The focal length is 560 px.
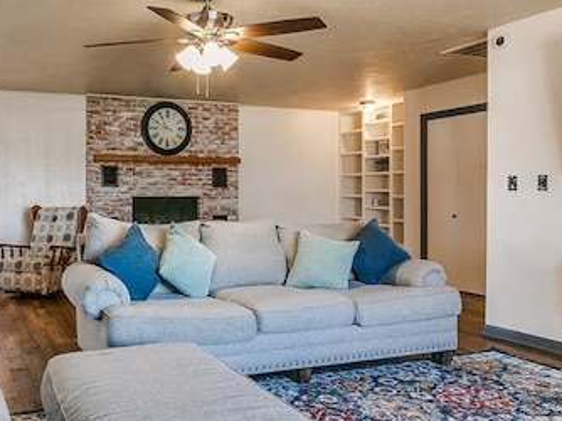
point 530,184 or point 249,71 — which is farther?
point 249,71

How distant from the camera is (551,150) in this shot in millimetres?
4204

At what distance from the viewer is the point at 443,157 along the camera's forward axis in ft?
22.2

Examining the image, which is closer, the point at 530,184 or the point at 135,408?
the point at 135,408

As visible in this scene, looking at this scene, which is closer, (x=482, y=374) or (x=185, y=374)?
(x=185, y=374)

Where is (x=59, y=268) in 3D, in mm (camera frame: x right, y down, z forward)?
(-2388, 628, 5722)

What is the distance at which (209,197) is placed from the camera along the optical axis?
7.76 metres

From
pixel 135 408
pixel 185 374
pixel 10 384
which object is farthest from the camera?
pixel 10 384

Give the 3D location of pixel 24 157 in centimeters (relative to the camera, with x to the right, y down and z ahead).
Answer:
(-320, -66, 650)

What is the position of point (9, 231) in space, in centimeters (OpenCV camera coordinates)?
(-339, 27, 650)

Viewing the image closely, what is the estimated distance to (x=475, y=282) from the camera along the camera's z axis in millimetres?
6482

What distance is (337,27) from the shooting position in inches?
168

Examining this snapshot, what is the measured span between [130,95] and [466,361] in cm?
499

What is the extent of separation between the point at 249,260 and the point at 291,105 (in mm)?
4621

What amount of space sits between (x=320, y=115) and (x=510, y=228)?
4.69 meters

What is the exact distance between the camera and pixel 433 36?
465 cm

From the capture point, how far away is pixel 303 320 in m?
3.35

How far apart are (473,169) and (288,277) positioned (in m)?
3.28

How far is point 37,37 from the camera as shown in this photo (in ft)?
13.5

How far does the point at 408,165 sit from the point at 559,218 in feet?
10.6

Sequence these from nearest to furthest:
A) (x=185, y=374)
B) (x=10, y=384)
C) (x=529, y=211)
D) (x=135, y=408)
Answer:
(x=135, y=408)
(x=185, y=374)
(x=10, y=384)
(x=529, y=211)

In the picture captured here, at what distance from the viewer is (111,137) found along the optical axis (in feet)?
22.9

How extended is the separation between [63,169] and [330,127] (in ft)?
13.7
